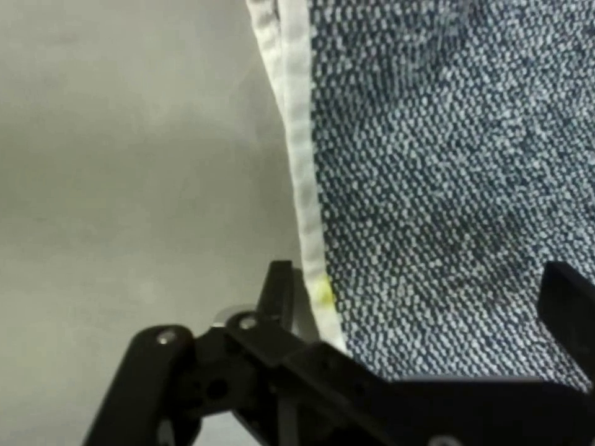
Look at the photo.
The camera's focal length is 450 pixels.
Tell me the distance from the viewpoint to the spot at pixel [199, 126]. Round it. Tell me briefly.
Its depth is about 6 in.
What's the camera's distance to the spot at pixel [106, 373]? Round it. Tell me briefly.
About 6 in from the camera.
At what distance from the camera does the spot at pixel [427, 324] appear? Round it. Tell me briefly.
Roughly 6 in.
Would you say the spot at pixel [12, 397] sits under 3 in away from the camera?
No.
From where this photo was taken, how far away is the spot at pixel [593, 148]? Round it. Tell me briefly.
Depth: 6 in.
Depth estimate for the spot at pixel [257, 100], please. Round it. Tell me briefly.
Its depth is about 6 in.
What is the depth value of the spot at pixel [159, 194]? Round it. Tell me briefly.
6 in from the camera.
